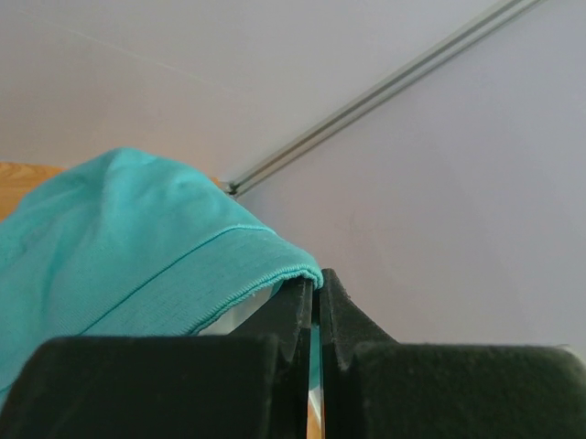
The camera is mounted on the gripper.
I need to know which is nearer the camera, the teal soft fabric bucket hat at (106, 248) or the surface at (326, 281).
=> the surface at (326, 281)
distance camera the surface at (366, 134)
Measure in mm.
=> roughly 773 mm
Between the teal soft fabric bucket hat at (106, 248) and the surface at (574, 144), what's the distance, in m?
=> roughly 0.695 m
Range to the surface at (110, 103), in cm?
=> roughly 49.9 cm
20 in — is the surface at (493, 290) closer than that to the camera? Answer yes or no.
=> no
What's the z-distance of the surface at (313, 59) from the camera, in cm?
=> roughly 58.1 cm
